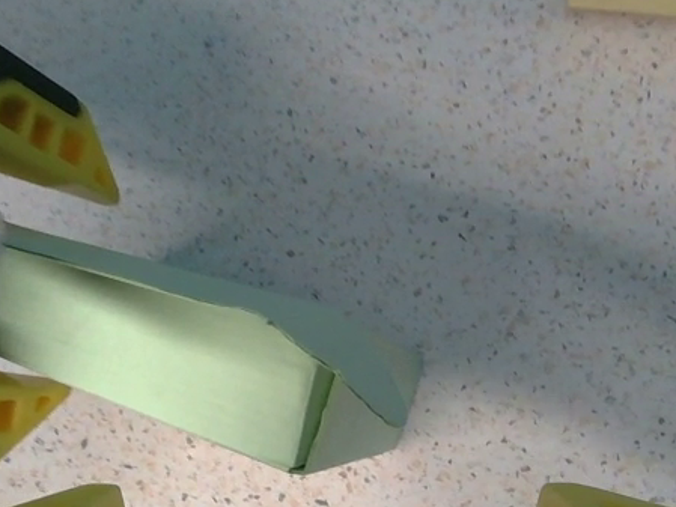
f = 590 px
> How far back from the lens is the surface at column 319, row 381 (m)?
approximately 0.144 m
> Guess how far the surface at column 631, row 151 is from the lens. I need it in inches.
approximately 9.6 in
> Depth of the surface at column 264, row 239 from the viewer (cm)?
approximately 28.2 cm
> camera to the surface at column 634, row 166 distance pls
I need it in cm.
approximately 24.3 cm
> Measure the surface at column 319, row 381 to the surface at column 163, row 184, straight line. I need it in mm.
approximately 199 mm
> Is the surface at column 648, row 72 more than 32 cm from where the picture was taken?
no
